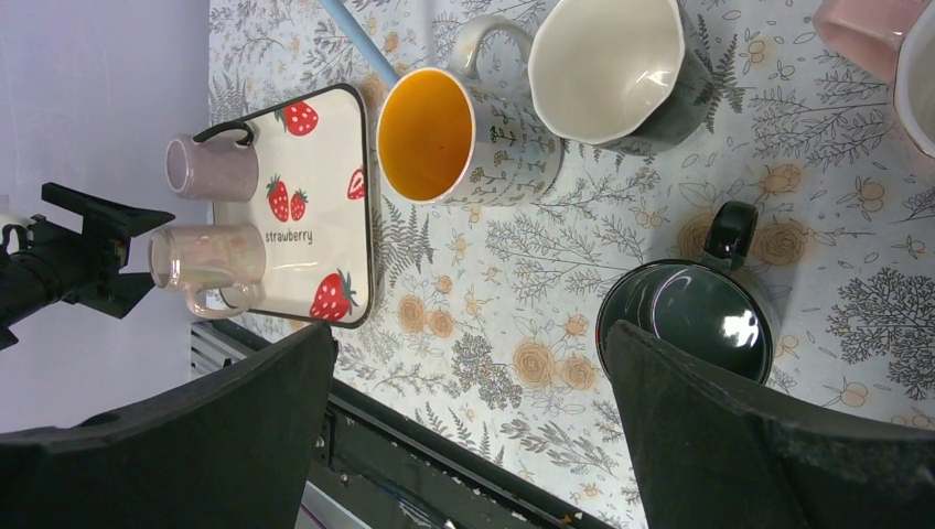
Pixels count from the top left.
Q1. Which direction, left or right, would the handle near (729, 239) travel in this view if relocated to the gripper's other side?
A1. left

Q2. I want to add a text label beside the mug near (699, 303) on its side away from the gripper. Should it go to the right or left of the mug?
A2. right

